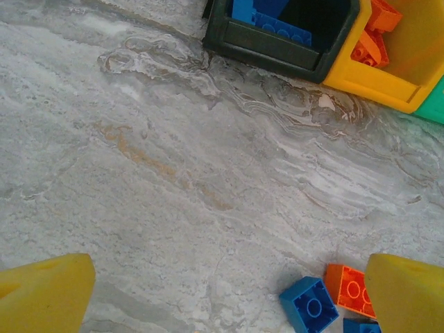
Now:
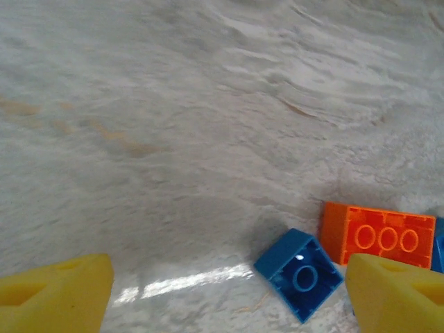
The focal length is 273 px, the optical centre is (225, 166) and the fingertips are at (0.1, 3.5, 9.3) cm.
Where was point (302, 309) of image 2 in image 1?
[310, 329]
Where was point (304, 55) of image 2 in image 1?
[319, 170]
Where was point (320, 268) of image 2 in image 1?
[323, 304]
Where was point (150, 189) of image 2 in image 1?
[224, 231]
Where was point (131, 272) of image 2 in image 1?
[203, 282]
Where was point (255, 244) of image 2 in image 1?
[280, 283]
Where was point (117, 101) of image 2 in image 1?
[216, 176]
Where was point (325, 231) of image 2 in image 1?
[327, 283]
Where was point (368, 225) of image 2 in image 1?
[356, 282]
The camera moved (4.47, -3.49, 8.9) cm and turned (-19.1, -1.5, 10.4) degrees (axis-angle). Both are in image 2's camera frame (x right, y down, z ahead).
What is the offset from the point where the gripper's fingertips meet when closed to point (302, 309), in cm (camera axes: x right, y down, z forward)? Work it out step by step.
In image 1: (310, 329)
Lens distortion: small
Without the rotation = (310, 329) rotated by (19.1, 1.5, -10.4) degrees = (325, 208)
Shift in y = 208 - 309 = -101 px
Pixels from centre = 208 - 166 = 42 px
Depth = (focal length × move down - pixels from centre × move ahead) / shift = (273 × (-3.49) - 42 × 8.9) / (-101) = (-952.77 - 373.8) / (-101) = -1326.57 / (-101) = 13.1 cm
Right of the camera = (x - centre x) × depth / focal length = (302 - 225) × 13.1 / 273 = 3.7 cm
Down from the camera = (y - centre y) × depth / focal length = (309 - 166) × 13.1 / 273 = 6.9 cm
Offset = (right, down, depth) - fingertips = (3.7, 6.9, 13.1) - (0.1, 3.5, 9.3) = (3.6, 3.4, 3.8) cm
Is that point where the fingertips would close? no
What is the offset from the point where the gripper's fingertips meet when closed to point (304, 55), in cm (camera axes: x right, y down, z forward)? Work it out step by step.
In image 1: (319, 170)
Lens distortion: small
Without the rotation = (319, 170) rotated by (19.1, 1.5, -10.4) degrees = (324, 56)
Shift in x = 324 - 304 = 20 px
Pixels from centre = 324 - 225 = 99 px
Depth = (focal length × move right - pixels from centre × move ahead) / shift = (273 × 4.47 - 99 × 8.9) / 20 = (1220.31 - 881.1) / 20 = 339.21 / 20 = 17.0 cm
Right of the camera = (x - centre x) × depth / focal length = (304 - 225) × 17.0 / 273 = 4.9 cm
Down from the camera = (y - centre y) × depth / focal length = (55 - 166) × 17.0 / 273 = -6.9 cm
Offset = (right, down, depth) - fingertips = (4.9, -6.9, 17.0) - (0.1, 3.5, 9.3) = (4.8, -10.4, 7.7) cm
Is that point where the fingertips would close? no
